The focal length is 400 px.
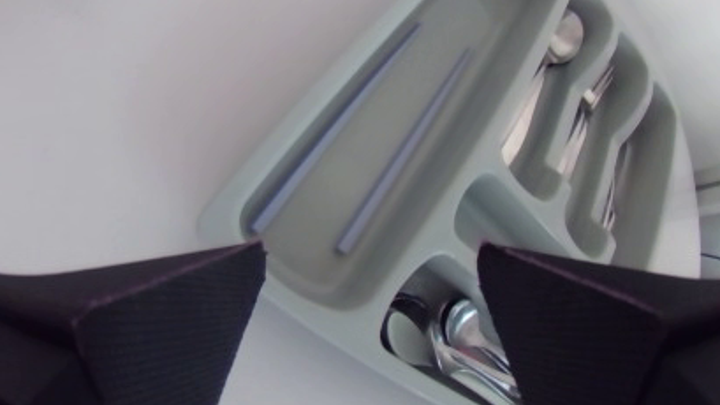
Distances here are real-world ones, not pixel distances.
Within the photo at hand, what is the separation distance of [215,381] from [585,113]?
0.347 metres

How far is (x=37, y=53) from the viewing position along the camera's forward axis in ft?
0.507

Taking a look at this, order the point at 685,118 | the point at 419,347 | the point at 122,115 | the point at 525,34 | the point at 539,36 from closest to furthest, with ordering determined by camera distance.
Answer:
the point at 122,115, the point at 419,347, the point at 539,36, the point at 525,34, the point at 685,118

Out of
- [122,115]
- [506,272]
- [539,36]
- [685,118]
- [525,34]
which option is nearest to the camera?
[506,272]

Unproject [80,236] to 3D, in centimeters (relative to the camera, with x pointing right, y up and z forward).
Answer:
(-13.5, -2.1, 16.0)

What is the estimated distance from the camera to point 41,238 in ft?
0.493

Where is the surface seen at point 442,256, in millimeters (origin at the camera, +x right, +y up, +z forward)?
(41, -27, 196)

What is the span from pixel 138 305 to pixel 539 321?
0.073 meters

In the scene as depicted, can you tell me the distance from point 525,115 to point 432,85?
0.081 metres

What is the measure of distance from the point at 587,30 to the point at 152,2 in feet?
1.159

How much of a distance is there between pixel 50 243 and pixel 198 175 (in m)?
0.087

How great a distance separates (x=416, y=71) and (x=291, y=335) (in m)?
0.178

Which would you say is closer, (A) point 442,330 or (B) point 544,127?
(A) point 442,330

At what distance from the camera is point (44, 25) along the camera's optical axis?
0.513 ft

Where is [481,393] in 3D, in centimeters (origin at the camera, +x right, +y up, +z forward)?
(7.2, -12.0, 21.9)

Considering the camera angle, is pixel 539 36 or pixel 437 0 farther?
pixel 437 0

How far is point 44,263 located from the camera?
0.150 meters

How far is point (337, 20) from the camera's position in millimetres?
232

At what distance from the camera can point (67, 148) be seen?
0.528 feet

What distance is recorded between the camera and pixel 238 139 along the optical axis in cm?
19.9

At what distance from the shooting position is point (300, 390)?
19.4cm

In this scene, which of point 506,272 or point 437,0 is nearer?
point 506,272

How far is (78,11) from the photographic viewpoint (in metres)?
0.166
